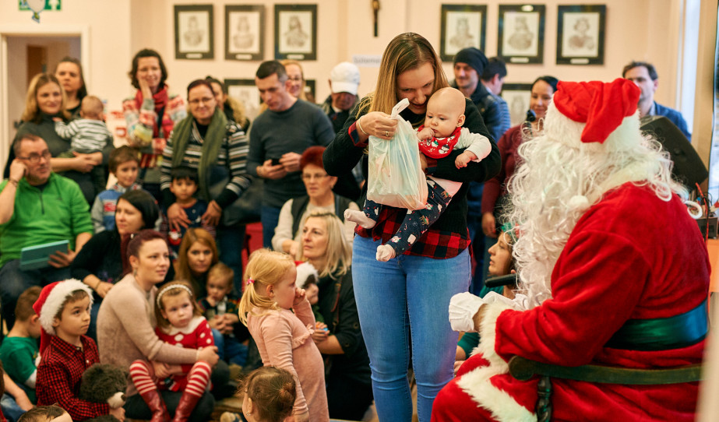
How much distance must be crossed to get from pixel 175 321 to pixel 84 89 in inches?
108

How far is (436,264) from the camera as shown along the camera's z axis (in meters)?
2.17

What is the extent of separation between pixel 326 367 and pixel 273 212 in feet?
4.03

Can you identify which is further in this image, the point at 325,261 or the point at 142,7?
the point at 142,7

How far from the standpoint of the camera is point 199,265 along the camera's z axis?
4.09 meters

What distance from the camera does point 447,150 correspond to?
2162 mm

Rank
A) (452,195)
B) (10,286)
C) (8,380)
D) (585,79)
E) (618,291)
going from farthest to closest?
(585,79), (10,286), (8,380), (452,195), (618,291)

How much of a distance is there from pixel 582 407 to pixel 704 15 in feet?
9.88

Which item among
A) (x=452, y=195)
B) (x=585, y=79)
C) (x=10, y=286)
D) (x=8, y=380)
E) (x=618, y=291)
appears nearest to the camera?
(x=618, y=291)

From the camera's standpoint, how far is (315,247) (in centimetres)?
345

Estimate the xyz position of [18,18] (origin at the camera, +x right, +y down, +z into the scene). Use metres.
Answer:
(-3.70, -2.09, 7.49)

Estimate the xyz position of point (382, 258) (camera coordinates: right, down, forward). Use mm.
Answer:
(67, 143, 2057)

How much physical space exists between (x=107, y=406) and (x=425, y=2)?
517 centimetres

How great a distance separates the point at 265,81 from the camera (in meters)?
4.15

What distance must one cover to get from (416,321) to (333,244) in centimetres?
131

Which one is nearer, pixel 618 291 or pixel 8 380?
pixel 618 291

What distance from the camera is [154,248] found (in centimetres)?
354

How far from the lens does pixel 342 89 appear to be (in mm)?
4840

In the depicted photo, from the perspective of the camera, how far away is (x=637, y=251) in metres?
1.56

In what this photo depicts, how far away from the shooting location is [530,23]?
267 inches

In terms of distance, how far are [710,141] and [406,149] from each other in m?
2.48

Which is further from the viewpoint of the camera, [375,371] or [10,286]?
[10,286]

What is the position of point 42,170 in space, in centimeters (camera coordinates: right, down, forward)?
(-195, -25, 423)
